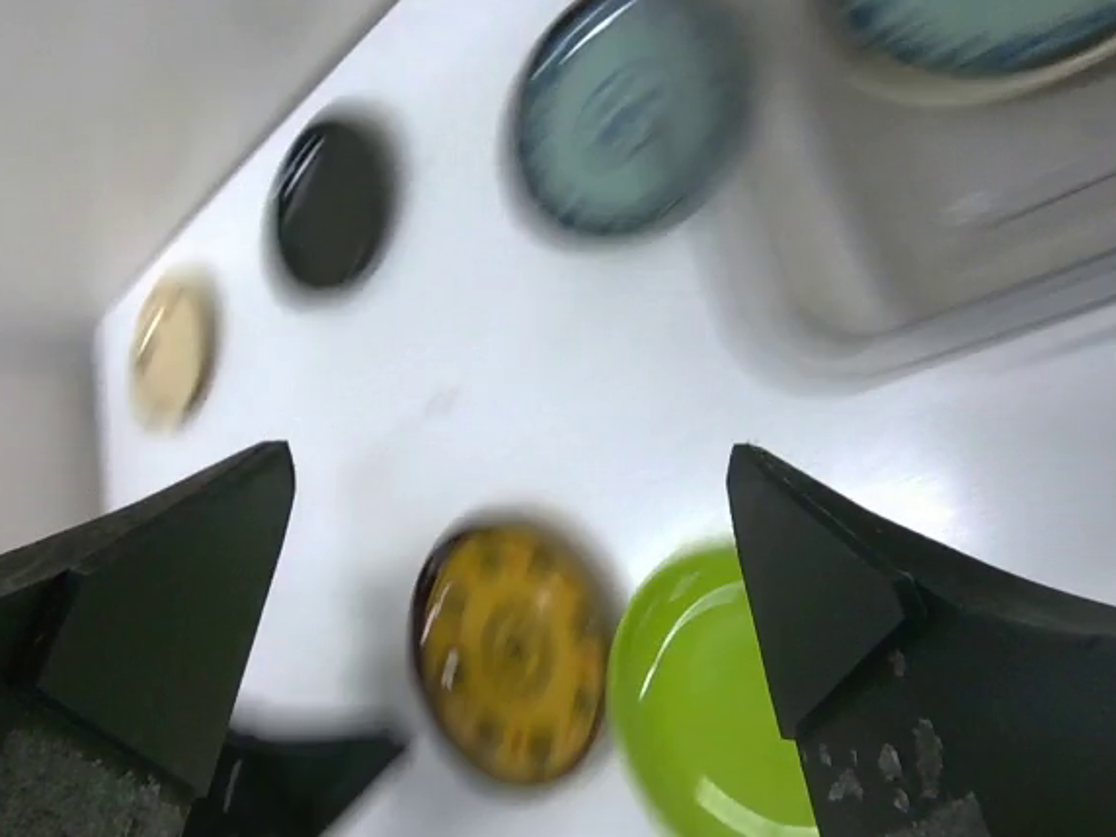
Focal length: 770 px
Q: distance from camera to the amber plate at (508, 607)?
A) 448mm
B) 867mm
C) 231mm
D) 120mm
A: A
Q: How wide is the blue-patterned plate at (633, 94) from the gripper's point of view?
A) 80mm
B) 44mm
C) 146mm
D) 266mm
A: C
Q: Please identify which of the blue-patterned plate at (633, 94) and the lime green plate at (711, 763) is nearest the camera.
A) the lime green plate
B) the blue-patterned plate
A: A
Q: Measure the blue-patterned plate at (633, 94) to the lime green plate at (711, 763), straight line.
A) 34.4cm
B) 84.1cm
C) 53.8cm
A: A
